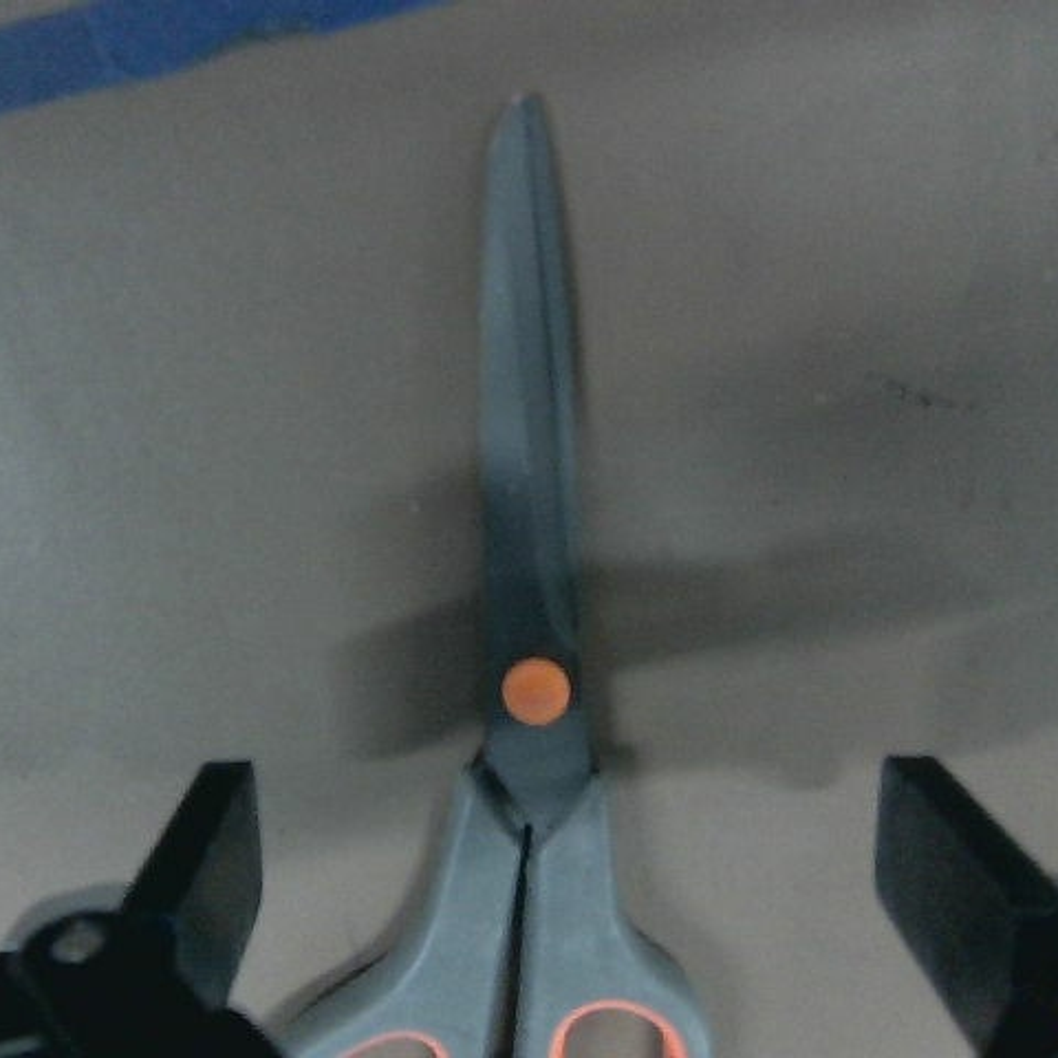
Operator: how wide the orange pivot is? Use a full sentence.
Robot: A grasp on the orange pivot requires a jaw opening of about 1.0 cm.
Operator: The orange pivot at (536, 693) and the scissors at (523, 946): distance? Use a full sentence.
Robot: The scissors at (523, 946) lie at a distance from the orange pivot at (536, 693) of about 4.3 cm.
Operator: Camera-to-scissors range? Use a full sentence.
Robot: From where the picture was taken, the scissors are about 16.1 cm away.
